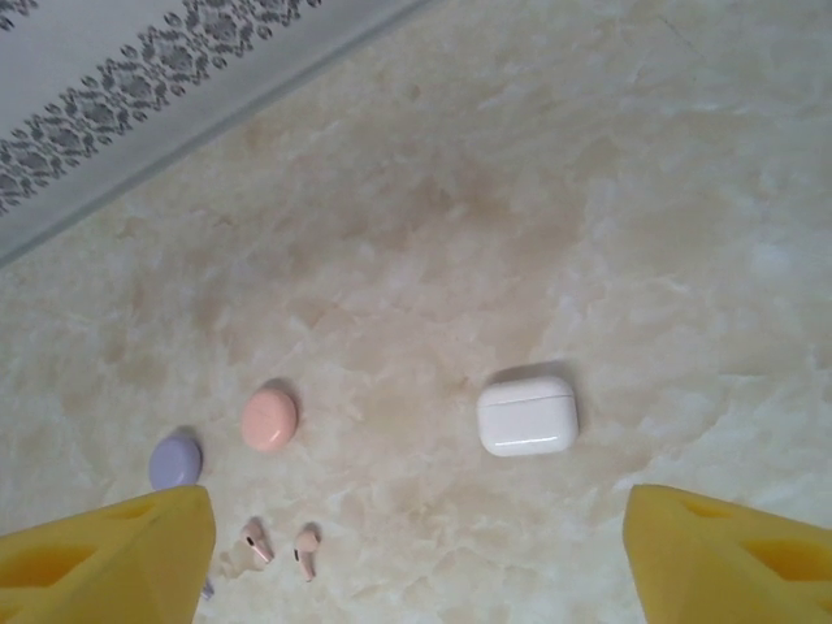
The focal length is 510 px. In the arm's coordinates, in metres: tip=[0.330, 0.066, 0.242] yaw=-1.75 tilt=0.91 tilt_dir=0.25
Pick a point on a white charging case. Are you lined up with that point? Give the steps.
White charging case: at (527, 416)
Spot straight below the gripper: (609, 503)
Gap right in the image ≈ -0.037 m
Gap up in the image ≈ 0.049 m
Image right, in the arm's axes = (cos(yaw), sin(yaw)) = (cos(-1.75), sin(-1.75)) = (-0.178, -0.984)
Image up, in the arm's axes = (-sin(yaw), cos(yaw)) = (0.984, -0.178)
Move = gap right · image right + gap up · image up = -0.037 · (-0.178, -0.984) + 0.049 · (0.984, -0.178) = (0.055, 0.028) m
Goal = tip + move = (0.330, 0.066) + (0.055, 0.028) = (0.385, 0.094) m
Length of the move = √(0.055² + 0.028²) = 0.062 m
Lined up (within 0.02 m)? 0.062 ≥ 0.02, so no
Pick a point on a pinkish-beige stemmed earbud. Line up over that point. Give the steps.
Pinkish-beige stemmed earbud: at (252, 533)
Spot straight below the gripper: (609, 503)
Gap right in the image ≈ -0.255 m
Gap up in the image ≈ -0.021 m
Image right, in the arm's axes = (cos(yaw), sin(yaw)) = (cos(-1.75), sin(-1.75)) = (-0.178, -0.984)
Image up, in the arm's axes = (-sin(yaw), cos(yaw)) = (0.984, -0.178)
Move = gap right · image right + gap up · image up = -0.255 · (-0.178, -0.984) + (-0.021) · (0.984, -0.178) = (0.025, 0.255) m
Goal = tip + move = (0.330, 0.066) + (0.025, 0.255) = (0.355, 0.321) m
Length of the move = √(0.025² + 0.255²) = 0.256 m
Lined up already (within 0.02 m)? 0.256 ≥ 0.02, so no
